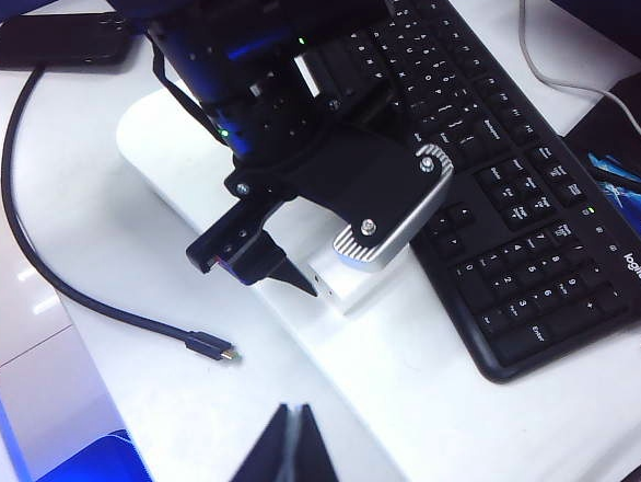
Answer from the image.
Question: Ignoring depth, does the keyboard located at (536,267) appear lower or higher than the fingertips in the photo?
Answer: higher

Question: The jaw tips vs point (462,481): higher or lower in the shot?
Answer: higher

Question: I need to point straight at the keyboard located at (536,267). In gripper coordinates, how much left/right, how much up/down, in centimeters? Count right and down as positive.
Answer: (14.5, 13.5)

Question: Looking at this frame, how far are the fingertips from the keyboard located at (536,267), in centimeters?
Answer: 30.1

